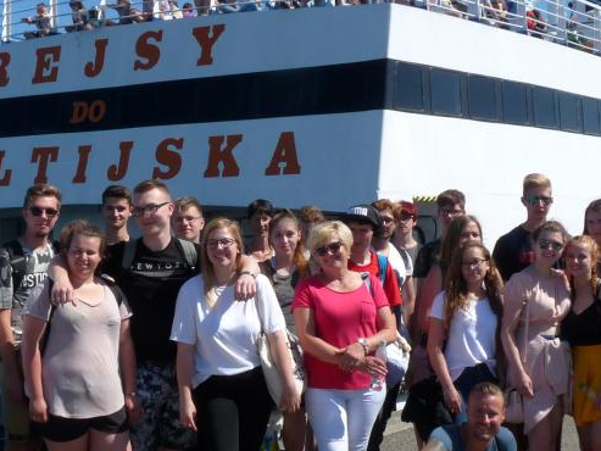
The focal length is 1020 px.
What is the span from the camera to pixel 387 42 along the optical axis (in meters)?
12.0

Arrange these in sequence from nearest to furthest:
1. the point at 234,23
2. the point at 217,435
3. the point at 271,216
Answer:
the point at 217,435 < the point at 271,216 < the point at 234,23

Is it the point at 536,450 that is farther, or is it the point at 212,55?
the point at 212,55

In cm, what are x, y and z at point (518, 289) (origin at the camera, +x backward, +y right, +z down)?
(-548, 116, 34)

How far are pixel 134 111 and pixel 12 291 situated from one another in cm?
851

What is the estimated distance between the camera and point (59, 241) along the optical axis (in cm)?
494

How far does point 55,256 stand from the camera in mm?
4989

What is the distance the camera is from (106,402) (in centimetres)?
479

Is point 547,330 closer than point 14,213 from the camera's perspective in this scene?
Yes

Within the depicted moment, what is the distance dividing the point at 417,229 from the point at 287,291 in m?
2.32

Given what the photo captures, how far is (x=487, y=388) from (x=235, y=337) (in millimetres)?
1211

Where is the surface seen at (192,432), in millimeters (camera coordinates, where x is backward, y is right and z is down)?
(-5054, -543, 1030)

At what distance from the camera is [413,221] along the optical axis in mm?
7504

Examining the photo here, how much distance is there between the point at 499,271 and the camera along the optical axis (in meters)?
6.14

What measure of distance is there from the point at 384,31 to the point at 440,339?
7251 mm

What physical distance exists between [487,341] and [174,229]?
5.81 ft

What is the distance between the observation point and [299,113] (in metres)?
12.4

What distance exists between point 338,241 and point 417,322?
117 centimetres

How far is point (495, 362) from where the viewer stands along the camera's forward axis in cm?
552

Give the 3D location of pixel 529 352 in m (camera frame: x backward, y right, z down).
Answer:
(-5.48, 1.21, 0.68)

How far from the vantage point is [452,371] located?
5.48 meters

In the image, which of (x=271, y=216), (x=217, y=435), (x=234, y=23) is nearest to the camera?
(x=217, y=435)

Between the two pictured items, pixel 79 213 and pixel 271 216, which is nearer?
pixel 271 216
